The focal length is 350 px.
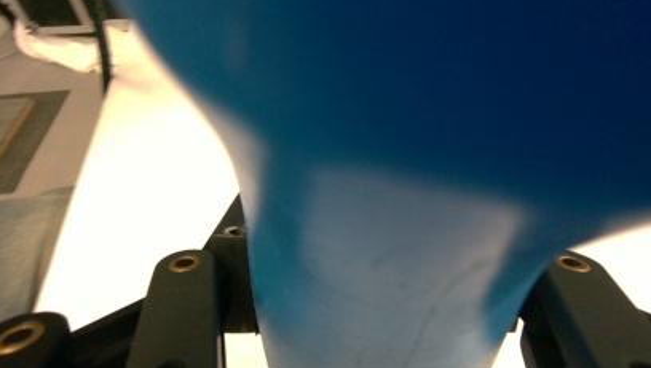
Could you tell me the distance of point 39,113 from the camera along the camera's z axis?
1.355 meters

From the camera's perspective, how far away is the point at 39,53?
1.616 meters

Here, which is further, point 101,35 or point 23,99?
point 23,99

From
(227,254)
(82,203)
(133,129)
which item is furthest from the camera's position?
(133,129)

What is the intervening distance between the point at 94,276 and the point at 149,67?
0.910 ft

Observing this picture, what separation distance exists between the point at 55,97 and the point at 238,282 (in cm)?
178.5

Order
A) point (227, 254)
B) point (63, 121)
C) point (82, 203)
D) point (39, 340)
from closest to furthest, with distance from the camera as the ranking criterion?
1. point (39, 340)
2. point (227, 254)
3. point (82, 203)
4. point (63, 121)

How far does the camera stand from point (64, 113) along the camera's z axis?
1362 millimetres

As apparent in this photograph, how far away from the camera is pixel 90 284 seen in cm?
22.6

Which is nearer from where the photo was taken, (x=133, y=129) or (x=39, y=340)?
(x=39, y=340)

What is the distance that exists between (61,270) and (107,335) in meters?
0.216

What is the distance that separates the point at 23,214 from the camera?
14.62 inches

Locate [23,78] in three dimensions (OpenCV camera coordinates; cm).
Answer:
(-134.1, -46.8, 152.4)

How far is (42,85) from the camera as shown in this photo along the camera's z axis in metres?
1.495

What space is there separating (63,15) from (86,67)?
0.281 m

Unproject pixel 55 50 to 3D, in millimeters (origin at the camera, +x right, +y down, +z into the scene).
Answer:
(-1231, -611, 1562)

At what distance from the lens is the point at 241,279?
83mm

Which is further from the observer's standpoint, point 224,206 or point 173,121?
point 173,121

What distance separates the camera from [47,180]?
112.1cm

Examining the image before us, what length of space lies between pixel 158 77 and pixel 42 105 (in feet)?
4.553

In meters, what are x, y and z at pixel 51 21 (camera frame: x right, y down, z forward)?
(-1.265, -0.753, 1.587)

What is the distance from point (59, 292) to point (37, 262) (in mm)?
178

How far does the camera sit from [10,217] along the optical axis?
36.5 cm
